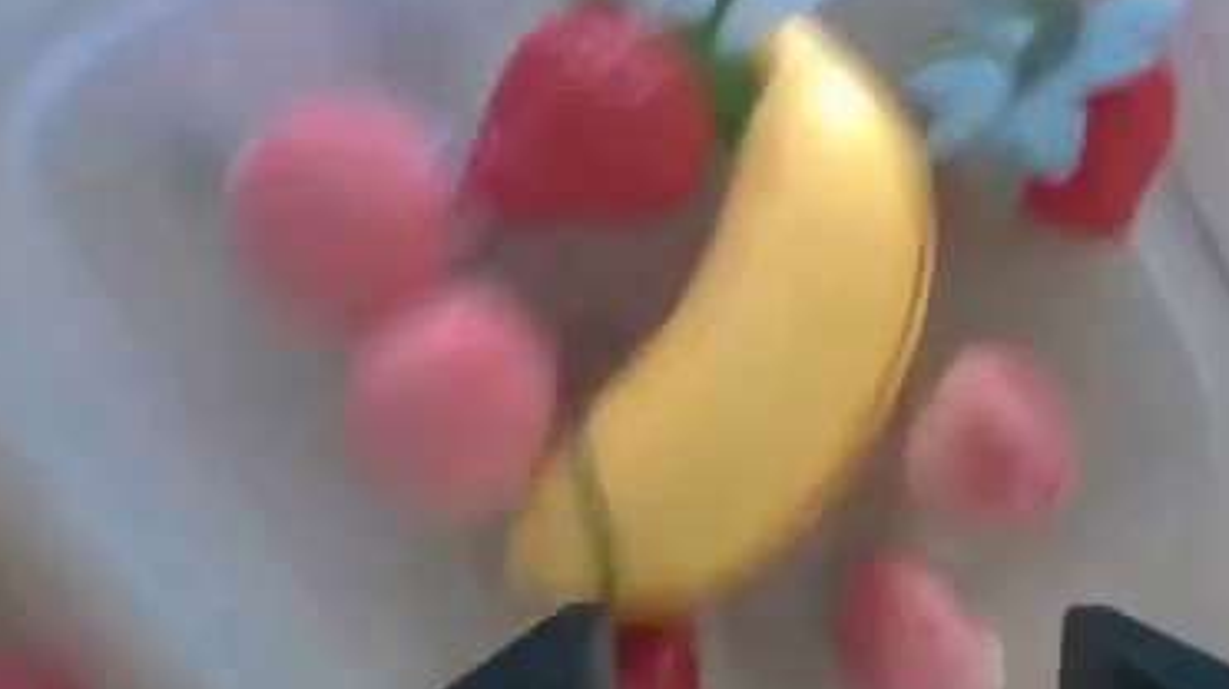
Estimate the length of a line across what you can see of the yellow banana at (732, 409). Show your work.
Real size ≈ 9.1 cm
Opposite edges: (624, 621), (893, 96)
Size in the image = √((893 − 624)² + (621 − 96)²) = 590 px
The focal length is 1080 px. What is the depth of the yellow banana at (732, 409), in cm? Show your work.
Depth = focal length × real size ÷ size in the image = 1080 × 9.1 ÷ 590 = 16.7 cm
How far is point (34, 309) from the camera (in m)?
0.18
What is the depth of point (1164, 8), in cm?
17.8
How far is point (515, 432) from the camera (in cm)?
16.0
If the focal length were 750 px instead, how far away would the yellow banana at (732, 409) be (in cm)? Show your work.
Depth = focal length × real size ÷ size in the image = 750 × 9.1 ÷ 590 = 11.6 cm
